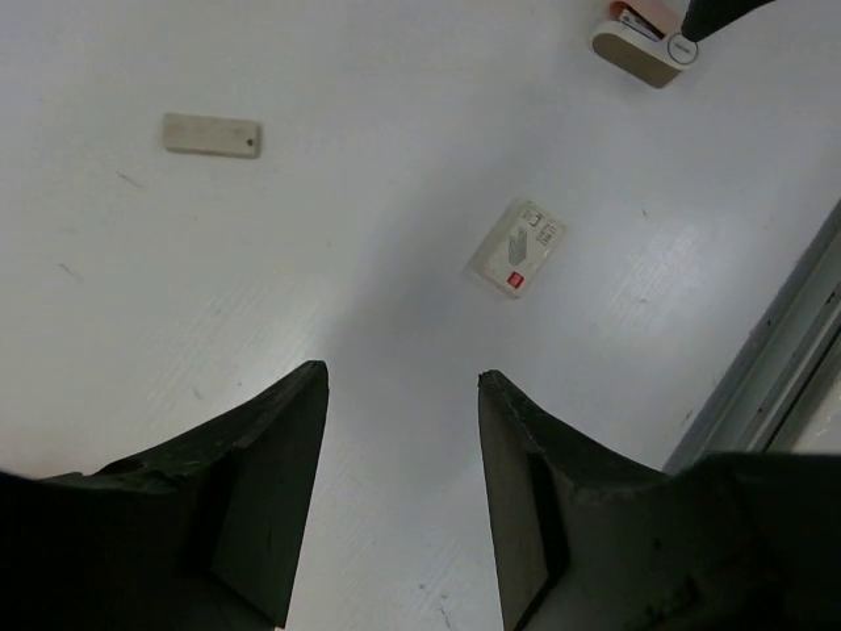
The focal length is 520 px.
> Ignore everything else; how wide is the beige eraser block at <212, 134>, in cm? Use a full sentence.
The breadth of the beige eraser block at <212, 134> is about 2.2 centimeters.
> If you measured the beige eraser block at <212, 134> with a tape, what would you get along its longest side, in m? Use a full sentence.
The actual length of the beige eraser block at <212, 134> is close to 0.057 meters.
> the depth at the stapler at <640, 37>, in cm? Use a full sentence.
From the lens, the stapler at <640, 37> is about 31.7 centimeters away.
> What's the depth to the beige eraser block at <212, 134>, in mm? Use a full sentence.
The beige eraser block at <212, 134> sits 304 millimeters from the camera.
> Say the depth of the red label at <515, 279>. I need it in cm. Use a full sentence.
The range from the camera to the red label at <515, 279> is 31.7 centimeters.
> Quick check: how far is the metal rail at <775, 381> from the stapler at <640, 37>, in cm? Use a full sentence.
The direct distance between the metal rail at <775, 381> and the stapler at <640, 37> works out to 24.7 centimeters.
